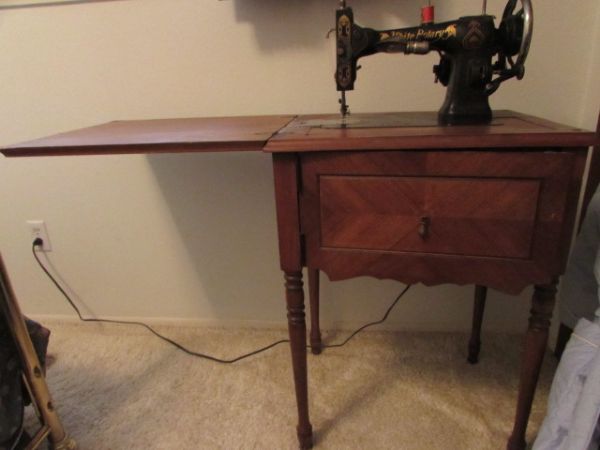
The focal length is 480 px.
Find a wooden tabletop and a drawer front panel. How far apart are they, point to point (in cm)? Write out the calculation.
Wooden tabletop: at (421, 132), depth: about 87.8 cm
Drawer front panel: at (455, 208), depth: about 85.8 cm
Offset in the image plane: about 15.1 cm
Depth offset = 87.8 - 85.8 = 2.0 cm
Straight-line distance = sqrt(offset in the image plane^2 + depth offset^2) = sqrt(15.1^2 + 2.0^2) = 15.2 cm
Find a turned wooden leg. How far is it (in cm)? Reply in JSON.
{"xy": [314, 311], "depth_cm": 136.1}
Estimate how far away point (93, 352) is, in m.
1.481
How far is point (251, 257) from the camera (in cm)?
149.0
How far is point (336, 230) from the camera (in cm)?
91.2
